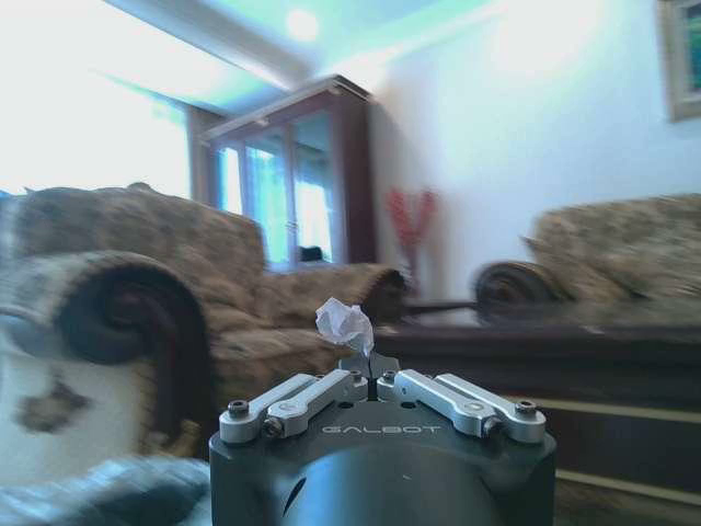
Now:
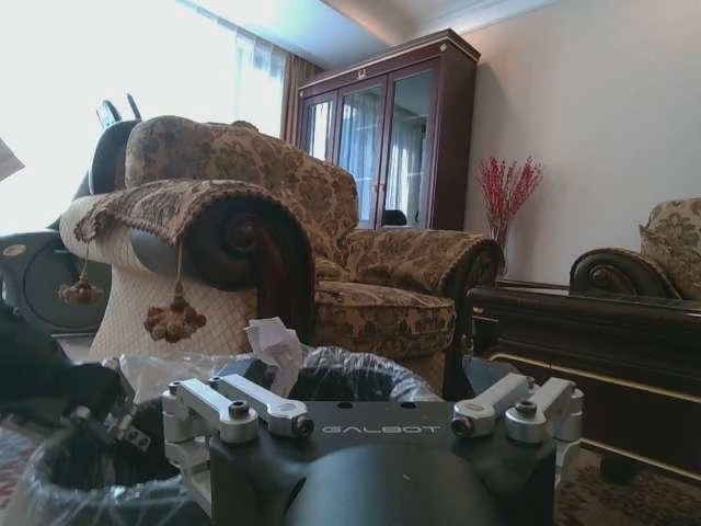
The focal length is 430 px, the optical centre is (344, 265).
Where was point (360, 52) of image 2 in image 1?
[260, 99]
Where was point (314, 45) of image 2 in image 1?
[214, 97]
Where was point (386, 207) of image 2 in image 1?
[303, 245]
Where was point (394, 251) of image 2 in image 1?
[304, 292]
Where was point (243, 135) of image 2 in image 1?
[136, 197]
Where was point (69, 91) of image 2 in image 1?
out of view
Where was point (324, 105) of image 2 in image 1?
[230, 154]
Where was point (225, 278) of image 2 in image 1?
[112, 353]
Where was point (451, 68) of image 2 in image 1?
[346, 110]
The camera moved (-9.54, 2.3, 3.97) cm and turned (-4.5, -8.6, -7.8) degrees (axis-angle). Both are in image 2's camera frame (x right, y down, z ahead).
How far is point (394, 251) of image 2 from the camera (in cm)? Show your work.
In image 1: (304, 292)
Lens distortion: small
With the camera's turn undone = (304, 292) rotated by (4.5, 8.6, 7.8) degrees = (368, 257)
Disparity in x = 368 - 394 = -26 px
Pixels from centre = 368 - 344 = 24 px
Depth = (focal length * move right - pixels from centre * move ahead) / disparity = (430 * (-9.54) - 24 * 3.97) / (-26) = (-4102.2 - 95.28) / (-26) = -4197.48 / (-26) = 161.4 cm
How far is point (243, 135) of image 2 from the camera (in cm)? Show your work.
In image 1: (136, 197)
Lens distortion: small
With the camera's turn undone = (136, 197) rotated by (4.5, 8.6, 7.8) degrees = (220, 144)
Disparity in x = 220 - 243 = -23 px
Pixels from centre = 220 - 344 = -124 px
Depth = (focal length * move right - pixels from centre * move ahead) / disparity = (430 * (-9.54) - (-124) * 3.97) / (-23) = (-4102.2 - (-492.28)) / (-23) = -3609.92 / (-23) = 157.0 cm
